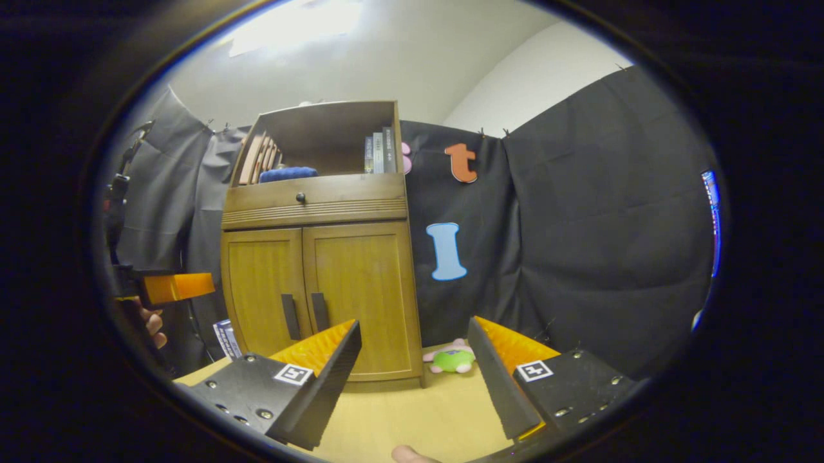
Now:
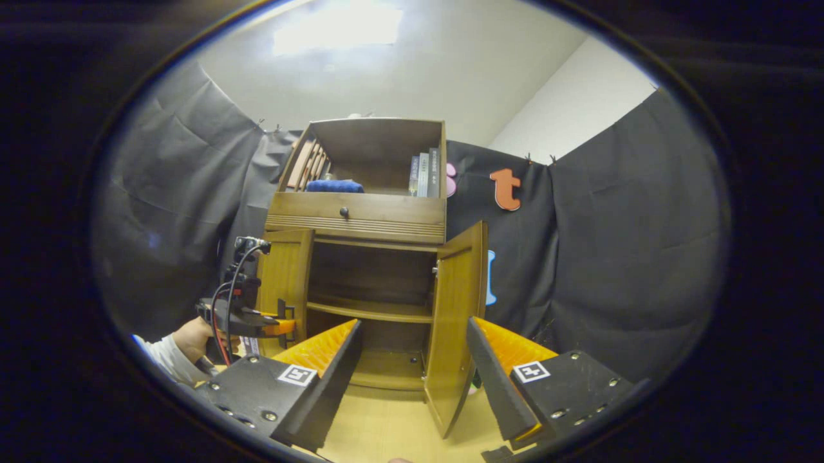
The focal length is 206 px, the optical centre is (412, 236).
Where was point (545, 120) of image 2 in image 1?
[497, 96]
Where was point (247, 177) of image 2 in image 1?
[199, 181]
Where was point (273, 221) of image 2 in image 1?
[230, 219]
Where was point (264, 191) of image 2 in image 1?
[216, 192]
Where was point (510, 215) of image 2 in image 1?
[468, 187]
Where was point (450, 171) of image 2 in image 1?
[405, 149]
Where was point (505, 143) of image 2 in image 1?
[458, 120]
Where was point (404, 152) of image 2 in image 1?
[357, 134]
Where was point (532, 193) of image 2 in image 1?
[488, 165]
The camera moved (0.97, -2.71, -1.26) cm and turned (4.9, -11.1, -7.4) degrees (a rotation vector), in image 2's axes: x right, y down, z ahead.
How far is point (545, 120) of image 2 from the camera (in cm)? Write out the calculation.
Same point in image 1: (497, 96)
Lens distortion: too large to triangulate
Depth ≈ 131.7 cm
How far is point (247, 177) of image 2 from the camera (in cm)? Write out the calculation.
Same point in image 1: (199, 181)
Lens distortion: too large to triangulate
Depth ≈ 76.8 cm
